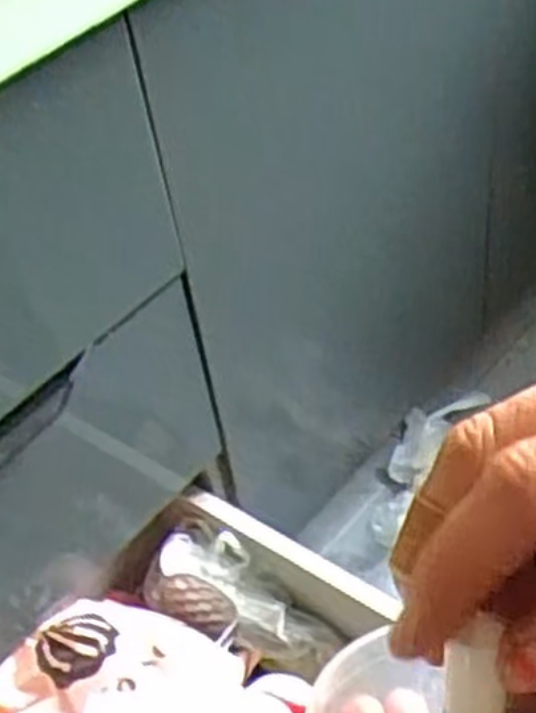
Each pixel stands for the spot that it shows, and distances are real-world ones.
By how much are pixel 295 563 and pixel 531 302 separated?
0.665m

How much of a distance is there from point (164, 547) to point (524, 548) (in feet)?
2.462

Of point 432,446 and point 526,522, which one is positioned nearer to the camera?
point 526,522

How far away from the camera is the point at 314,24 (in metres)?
1.066

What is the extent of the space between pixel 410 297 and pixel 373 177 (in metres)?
0.206

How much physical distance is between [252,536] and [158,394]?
448mm

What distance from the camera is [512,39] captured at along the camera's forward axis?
1199 mm

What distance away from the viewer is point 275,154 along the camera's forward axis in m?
1.221

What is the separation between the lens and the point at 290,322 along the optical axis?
1.391 m

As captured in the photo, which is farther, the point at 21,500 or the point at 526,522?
the point at 21,500

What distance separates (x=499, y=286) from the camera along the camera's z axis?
143.5cm

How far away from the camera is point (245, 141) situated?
3.956 feet

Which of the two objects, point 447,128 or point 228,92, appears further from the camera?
point 447,128

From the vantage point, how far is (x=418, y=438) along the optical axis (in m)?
1.214

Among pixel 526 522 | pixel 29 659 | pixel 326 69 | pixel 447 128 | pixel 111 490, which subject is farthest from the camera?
pixel 447 128

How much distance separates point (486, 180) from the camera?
1.363 metres

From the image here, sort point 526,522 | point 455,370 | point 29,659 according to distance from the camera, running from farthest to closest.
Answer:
1. point 455,370
2. point 29,659
3. point 526,522

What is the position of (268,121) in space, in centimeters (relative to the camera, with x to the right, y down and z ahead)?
(0.2, -25.1, 118.2)

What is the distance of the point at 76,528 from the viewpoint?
1.010m

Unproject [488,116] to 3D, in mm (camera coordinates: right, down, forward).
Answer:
(269, -288, 1297)

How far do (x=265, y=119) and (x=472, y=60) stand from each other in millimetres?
239

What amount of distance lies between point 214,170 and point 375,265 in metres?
0.272

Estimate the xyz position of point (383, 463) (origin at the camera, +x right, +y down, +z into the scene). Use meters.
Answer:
(0.138, 0.128, 1.243)
